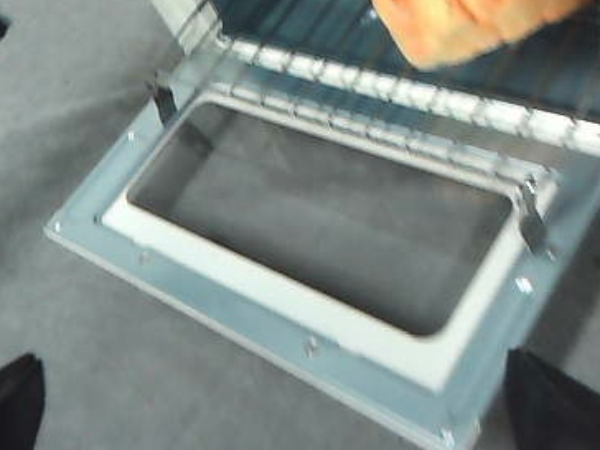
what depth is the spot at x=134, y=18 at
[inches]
24.3
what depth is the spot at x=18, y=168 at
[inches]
22.2
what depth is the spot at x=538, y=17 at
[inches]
13.6
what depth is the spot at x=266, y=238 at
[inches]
18.1
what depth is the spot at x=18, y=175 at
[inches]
22.1
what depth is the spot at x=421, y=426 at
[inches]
13.0
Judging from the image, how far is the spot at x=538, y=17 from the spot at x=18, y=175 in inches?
15.5
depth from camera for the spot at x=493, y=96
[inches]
14.9
